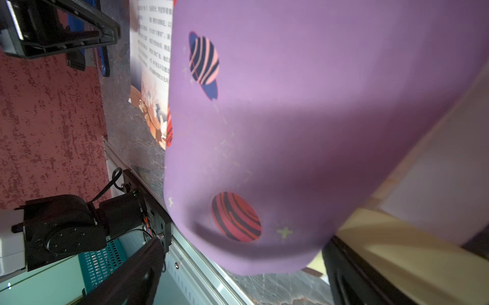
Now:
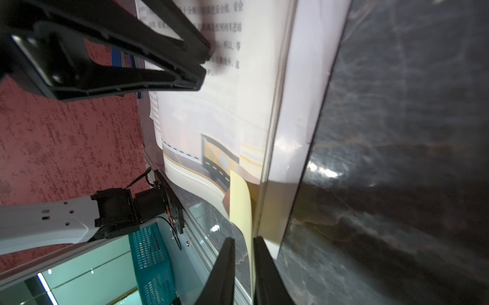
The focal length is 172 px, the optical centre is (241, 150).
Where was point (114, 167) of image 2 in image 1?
[60, 163]
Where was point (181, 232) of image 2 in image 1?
[167, 251]
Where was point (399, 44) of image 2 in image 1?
out of view
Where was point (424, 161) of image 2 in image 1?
out of view
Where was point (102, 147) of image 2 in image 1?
[43, 136]
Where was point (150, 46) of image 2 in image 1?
moved
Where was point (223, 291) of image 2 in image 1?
on the gripper
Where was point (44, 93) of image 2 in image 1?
moved
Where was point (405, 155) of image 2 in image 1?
out of view
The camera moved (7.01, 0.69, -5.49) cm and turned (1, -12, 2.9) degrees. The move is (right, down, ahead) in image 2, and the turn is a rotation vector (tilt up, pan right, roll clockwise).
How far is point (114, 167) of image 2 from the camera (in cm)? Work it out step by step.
Same point in image 1: (60, 163)
Lens distortion: small
Corrected for the turn = (60, 163) rotated by (-1, 12, -2.9) degrees = (123, 170)
Parallax in x = 123 - 114 = 9 px, too small to triangulate
Depth: about 61.7 cm
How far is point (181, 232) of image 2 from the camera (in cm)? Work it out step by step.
Same point in image 1: (167, 251)
Lens distortion: small, but non-square pixels can throw off triangulation
Depth: about 36.4 cm
